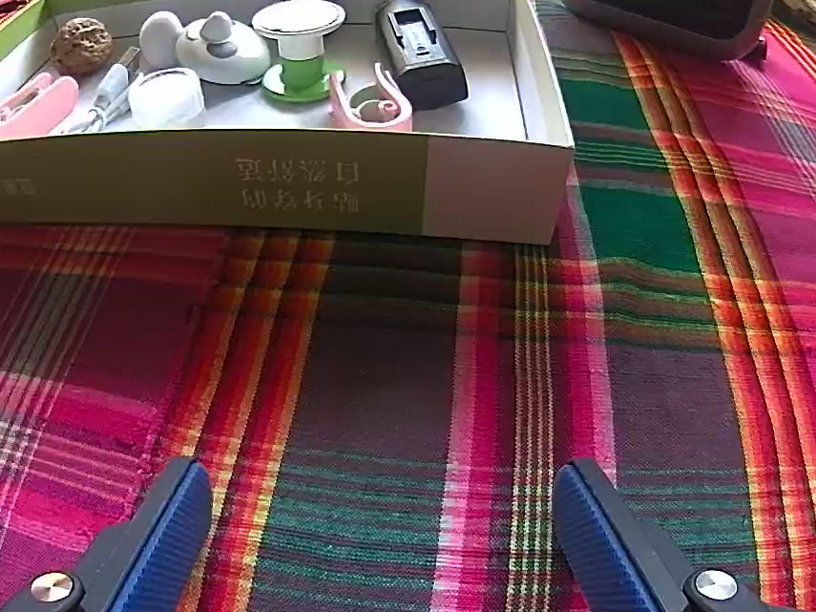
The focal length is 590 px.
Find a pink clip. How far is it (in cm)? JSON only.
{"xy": [379, 106], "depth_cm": 19.0}
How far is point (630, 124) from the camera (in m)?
0.210
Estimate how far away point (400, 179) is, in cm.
15.0
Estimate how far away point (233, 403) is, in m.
0.137
